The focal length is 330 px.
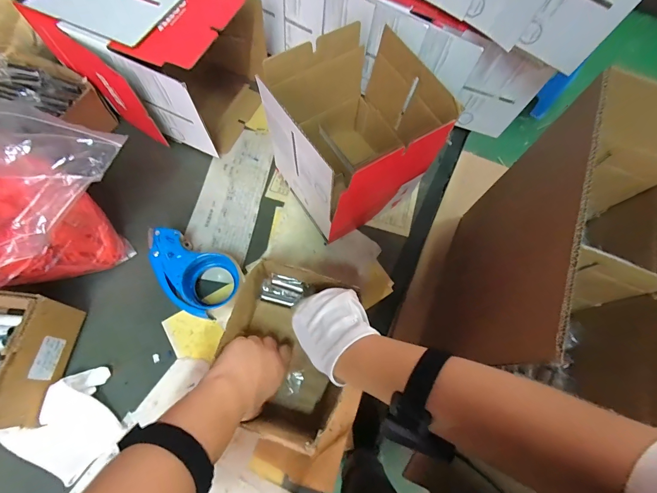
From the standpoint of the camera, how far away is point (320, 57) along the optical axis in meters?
0.451

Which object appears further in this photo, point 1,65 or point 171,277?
point 1,65

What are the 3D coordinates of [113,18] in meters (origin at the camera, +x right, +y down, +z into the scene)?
(-0.292, -0.311, 0.443)

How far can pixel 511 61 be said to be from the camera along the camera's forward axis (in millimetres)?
500

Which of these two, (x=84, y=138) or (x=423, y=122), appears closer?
(x=84, y=138)

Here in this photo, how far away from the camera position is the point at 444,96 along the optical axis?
41.3 centimetres

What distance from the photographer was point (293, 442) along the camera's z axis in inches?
14.34

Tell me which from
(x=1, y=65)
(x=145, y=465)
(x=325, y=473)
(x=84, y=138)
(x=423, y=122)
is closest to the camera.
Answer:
(x=145, y=465)

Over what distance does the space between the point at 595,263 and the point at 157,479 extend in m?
0.504

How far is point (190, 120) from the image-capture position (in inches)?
19.46

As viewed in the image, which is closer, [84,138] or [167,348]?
[84,138]

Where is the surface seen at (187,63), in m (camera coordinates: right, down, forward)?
(-0.185, -0.240, 0.426)

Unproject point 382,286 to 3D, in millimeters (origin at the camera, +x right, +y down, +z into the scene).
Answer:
(87, 64, 517)

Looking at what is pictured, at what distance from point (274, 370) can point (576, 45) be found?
557 millimetres

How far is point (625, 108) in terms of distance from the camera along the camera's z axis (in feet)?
1.411

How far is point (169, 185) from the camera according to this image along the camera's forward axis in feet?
1.864

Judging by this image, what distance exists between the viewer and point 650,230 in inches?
18.28

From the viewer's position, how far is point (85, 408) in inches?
16.42

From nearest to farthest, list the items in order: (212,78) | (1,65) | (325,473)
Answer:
(325,473), (1,65), (212,78)

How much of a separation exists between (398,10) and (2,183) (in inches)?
23.30

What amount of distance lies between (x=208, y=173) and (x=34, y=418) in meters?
0.411

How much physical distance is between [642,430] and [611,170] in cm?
44.6

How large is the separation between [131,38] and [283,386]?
514 millimetres
